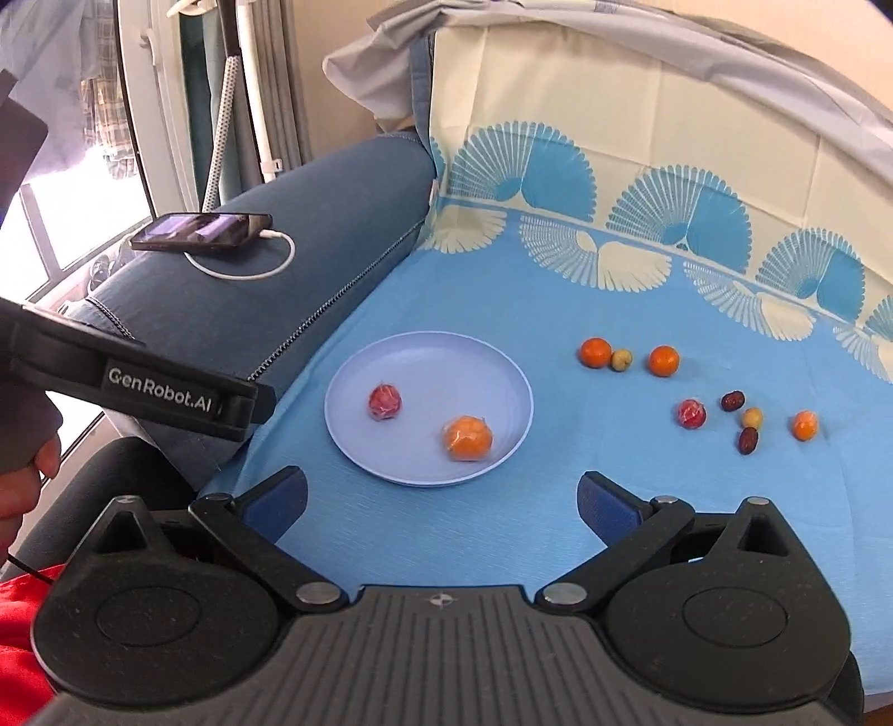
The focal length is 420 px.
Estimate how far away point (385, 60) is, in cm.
63.7
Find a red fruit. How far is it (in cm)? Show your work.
Pixel: (385, 401)
Edge pixels: (380, 384), (388, 418)
Span in the image = √((388 − 380)² + (418 − 384)²) = 35 px
Real span ≈ 3.3 cm
Distance from the camera = focal length × real span / span in the image = 420 × 3.3 / 35 = 39.6 cm
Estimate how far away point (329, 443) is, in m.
0.384
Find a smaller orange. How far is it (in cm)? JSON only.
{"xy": [801, 429], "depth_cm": 36.1}
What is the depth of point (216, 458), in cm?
33.4
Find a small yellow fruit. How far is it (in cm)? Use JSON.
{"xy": [621, 359], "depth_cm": 46.2}
